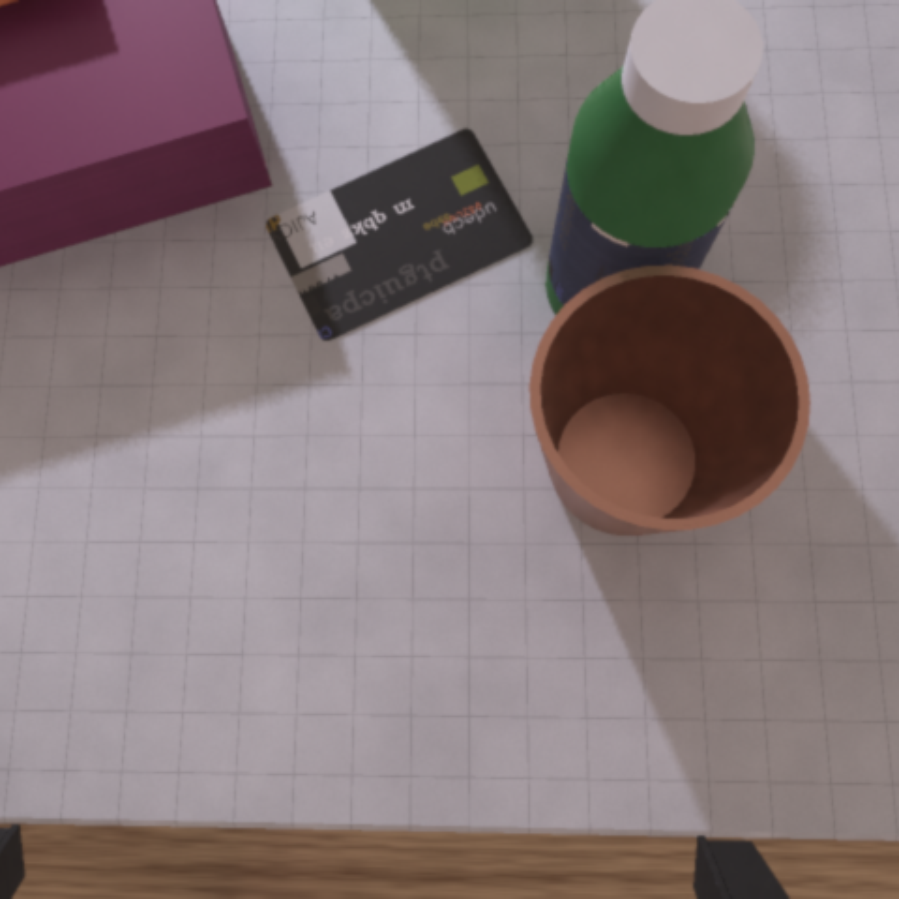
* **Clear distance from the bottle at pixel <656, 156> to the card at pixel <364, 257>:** 0.008m
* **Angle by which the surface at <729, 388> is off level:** 81°
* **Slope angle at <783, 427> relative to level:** 81°
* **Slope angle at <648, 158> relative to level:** 67°
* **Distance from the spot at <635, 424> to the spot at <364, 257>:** 0.115m
